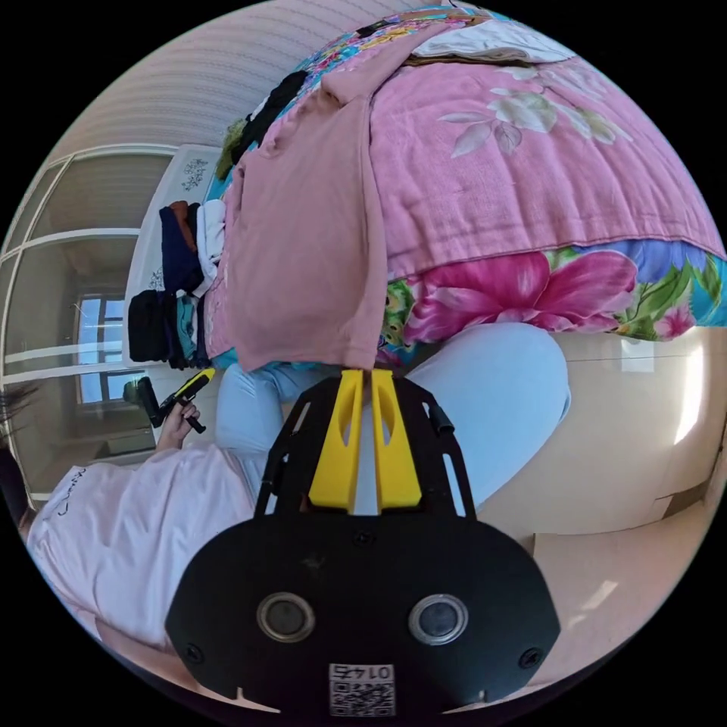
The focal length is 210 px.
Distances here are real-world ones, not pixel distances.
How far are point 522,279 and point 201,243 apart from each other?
0.907 meters

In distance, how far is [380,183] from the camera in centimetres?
17.2

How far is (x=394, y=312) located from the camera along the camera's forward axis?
0.774 feet

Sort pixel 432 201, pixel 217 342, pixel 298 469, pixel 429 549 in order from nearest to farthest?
pixel 429 549
pixel 298 469
pixel 432 201
pixel 217 342

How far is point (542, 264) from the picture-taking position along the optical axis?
0.406 feet

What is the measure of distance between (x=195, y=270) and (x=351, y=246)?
2.353 ft

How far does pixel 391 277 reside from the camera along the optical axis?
0.207 meters

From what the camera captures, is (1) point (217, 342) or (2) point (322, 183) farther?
(1) point (217, 342)

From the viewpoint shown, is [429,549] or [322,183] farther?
[322,183]

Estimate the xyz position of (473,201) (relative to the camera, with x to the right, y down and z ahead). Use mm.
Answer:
(93, -144, 132)

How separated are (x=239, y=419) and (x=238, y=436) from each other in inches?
2.05

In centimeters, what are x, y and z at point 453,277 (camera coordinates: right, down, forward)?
(8.1, -8.5, 17.3)

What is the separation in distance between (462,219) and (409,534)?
21.0cm

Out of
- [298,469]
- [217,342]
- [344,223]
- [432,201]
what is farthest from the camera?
[217,342]

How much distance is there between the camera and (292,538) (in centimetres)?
4.2

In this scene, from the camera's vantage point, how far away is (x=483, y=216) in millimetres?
133

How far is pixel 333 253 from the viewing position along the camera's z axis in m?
0.228

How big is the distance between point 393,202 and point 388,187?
2.2 cm

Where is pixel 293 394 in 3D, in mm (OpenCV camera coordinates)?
(-235, 81, 675)

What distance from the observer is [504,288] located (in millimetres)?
157

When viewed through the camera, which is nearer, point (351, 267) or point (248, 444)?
point (351, 267)

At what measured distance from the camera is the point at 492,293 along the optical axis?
0.166 metres
